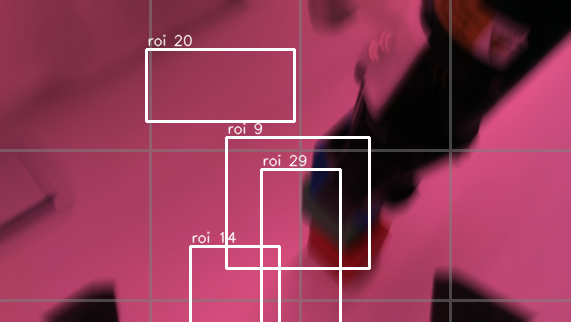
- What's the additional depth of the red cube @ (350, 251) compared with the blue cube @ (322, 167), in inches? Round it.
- about 2 inches
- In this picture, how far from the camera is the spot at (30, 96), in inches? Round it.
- about 18 inches
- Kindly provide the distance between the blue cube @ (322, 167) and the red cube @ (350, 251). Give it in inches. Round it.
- about 4 inches
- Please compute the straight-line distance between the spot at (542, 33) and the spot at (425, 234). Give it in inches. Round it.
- about 11 inches
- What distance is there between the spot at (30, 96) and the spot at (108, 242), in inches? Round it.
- about 8 inches
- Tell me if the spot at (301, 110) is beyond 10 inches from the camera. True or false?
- true
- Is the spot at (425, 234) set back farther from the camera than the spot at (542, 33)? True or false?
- true
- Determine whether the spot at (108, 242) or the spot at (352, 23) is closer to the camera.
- the spot at (108, 242)
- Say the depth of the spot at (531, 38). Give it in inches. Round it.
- about 5 inches
